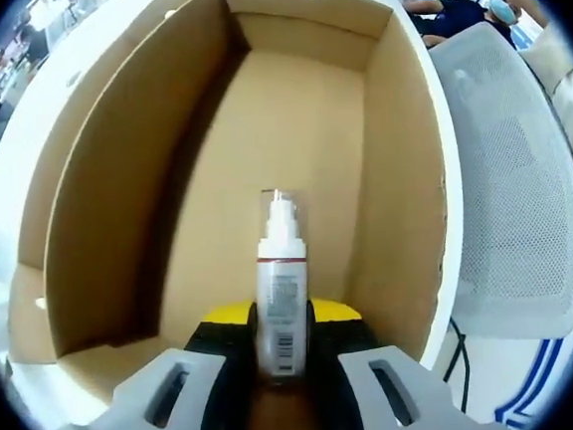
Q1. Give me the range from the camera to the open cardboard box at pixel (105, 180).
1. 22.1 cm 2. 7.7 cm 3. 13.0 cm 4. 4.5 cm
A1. 2

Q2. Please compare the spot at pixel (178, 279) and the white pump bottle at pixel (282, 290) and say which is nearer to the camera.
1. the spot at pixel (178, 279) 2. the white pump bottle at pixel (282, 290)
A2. 2

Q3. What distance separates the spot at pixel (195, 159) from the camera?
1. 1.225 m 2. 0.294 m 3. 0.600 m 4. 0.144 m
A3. 4

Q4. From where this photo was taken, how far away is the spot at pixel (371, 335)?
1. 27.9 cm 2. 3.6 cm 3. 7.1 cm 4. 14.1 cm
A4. 3

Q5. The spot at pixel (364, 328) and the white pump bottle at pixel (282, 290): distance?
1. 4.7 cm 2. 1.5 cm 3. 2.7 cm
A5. 1

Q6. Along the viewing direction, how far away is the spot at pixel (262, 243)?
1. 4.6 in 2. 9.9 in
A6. 1

